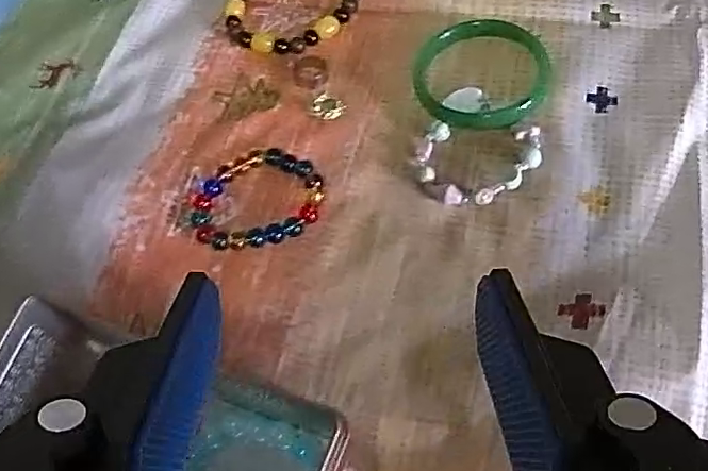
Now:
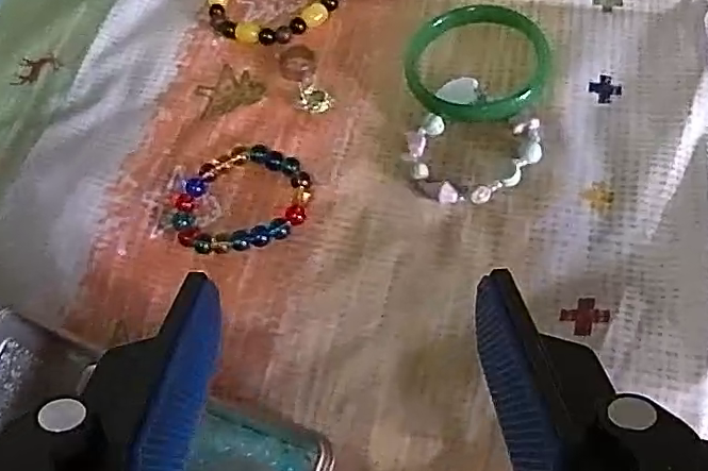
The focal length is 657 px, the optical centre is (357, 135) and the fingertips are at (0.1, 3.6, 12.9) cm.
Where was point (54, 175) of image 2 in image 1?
[74, 175]
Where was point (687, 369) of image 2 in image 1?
[678, 360]
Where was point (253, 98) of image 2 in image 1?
[268, 104]
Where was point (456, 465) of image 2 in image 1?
[460, 449]
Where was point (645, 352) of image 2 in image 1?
[639, 344]
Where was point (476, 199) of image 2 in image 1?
[479, 200]
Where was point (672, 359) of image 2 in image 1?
[664, 351]
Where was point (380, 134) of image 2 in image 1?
[389, 139]
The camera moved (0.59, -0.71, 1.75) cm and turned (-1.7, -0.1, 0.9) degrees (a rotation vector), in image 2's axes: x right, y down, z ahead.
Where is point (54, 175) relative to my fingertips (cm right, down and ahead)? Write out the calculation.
In image 1: (74, 175)
Lens distortion: too large to triangulate
Estimated depth: about 32.7 cm
Right of the camera: about -16.4 cm
Down from the camera: about 2.2 cm
Offset = (right, down, depth) - fingertips = (-16.4, 2.2, 32.7) - (0.1, 3.6, 12.9) = (-16.5, -1.4, 19.8) cm
Between the fingers? no
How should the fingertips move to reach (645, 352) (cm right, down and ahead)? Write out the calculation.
In image 1: (639, 344)
Lens distortion: large, but it mostly cancels out here
Without the rotation = (639, 344) rotated by (1.7, 0.1, -0.9) degrees = (641, 318)
Parallax in y = 318 - 352 = -34 px
Pixels from centre = 318 - 135 = 183 px
Depth = (focal length * move down - pixels from centre * move ahead) / parallax = (657 * (-0.71) - 183 * 1.75) / (-34) = (-466.47 - 320.25) / (-34) = -786.72 / (-34) = 23.1 cm
Right of the camera: about 11.4 cm
Down from the camera: about 8.6 cm
Offset = (right, down, depth) - fingertips = (11.4, 8.6, 23.1) - (0.1, 3.6, 12.9) = (11.3, 5.0, 10.2) cm
Between the fingers? no
